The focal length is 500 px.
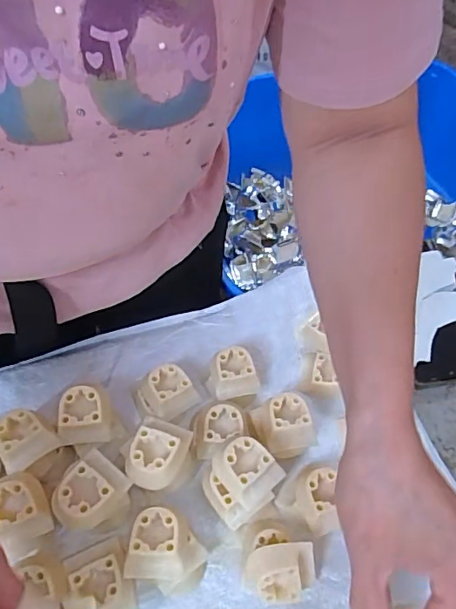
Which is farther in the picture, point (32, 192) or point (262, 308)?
point (262, 308)

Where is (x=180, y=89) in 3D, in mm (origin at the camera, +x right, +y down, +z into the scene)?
(-22, -99, 233)

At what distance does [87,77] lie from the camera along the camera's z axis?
0.703 ft

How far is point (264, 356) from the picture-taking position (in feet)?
1.485

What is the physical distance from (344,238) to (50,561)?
0.989 ft

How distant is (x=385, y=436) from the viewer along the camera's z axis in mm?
251

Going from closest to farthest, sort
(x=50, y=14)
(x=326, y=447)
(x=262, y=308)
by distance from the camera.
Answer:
(x=50, y=14), (x=326, y=447), (x=262, y=308)

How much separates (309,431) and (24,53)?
0.303 meters

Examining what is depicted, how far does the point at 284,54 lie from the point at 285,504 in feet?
1.009

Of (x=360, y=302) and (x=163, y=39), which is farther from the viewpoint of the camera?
(x=360, y=302)

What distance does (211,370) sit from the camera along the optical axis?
1.400ft

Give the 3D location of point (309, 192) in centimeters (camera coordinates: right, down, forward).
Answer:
(5.2, -7.1, 31.6)

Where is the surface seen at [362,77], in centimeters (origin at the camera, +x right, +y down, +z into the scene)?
(7.1, -11.9, 26.2)

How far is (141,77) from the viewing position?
0.220 meters

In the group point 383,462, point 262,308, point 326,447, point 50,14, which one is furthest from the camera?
point 262,308

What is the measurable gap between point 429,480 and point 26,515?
0.839 ft

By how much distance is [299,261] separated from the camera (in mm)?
626

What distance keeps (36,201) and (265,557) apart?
27.2 centimetres

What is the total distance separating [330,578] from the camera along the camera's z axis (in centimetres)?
35.7

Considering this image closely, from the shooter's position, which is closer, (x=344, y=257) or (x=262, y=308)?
(x=344, y=257)

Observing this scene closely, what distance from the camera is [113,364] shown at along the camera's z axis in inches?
17.68

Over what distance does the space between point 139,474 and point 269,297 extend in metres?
0.210

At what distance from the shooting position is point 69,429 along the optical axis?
375 millimetres
